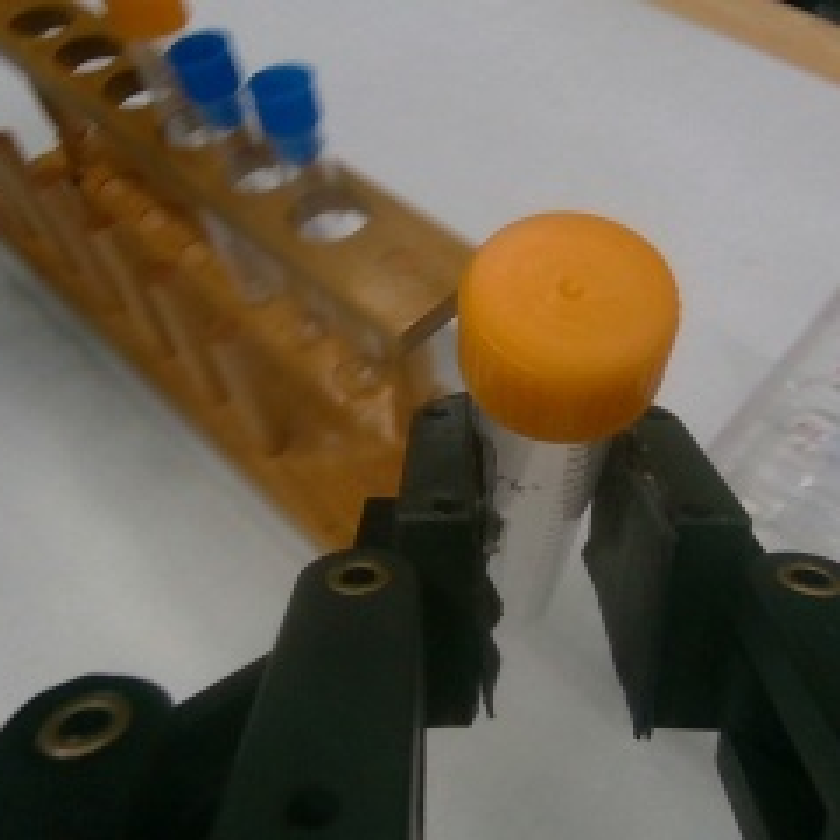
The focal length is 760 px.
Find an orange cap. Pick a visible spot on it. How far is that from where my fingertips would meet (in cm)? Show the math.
Where the fingertips would meet: pixel (524, 463), depth ≈ 11.2 cm
Orange cap: pixel (572, 306), depth ≈ 6.8 cm
Forward = object depth − fingertip depth = 6.8 − 11.2 = -4.4 cm
Right of the fingertips ≈ 0.1 cm
Down from the fingertips ≈ -1.7 cm
Straight-line distance = √(forward² + right² + down²) = √((-4.4)² + 0.1² + (-1.7)²) = 4.7 cm
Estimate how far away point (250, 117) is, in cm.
19.9
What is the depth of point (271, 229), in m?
0.20
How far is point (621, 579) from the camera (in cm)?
8.9
